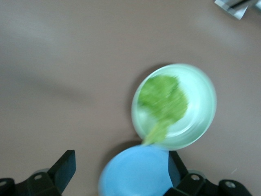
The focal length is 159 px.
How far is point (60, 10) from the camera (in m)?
0.32
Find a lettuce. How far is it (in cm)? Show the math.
Pixel: (163, 100)
Endpoints: (159, 75), (166, 134)
Apparent span = sqrt((166 - 159)^2 + (134 - 75)^2) = 59 px
True span: about 13.9 cm
Distance = focal length * true span / apparent span = 159 * 13.9 / 59 = 37.5 cm
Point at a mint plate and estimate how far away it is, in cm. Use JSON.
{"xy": [202, 94], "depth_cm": 37.7}
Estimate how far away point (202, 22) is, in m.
0.36
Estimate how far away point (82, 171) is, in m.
0.38
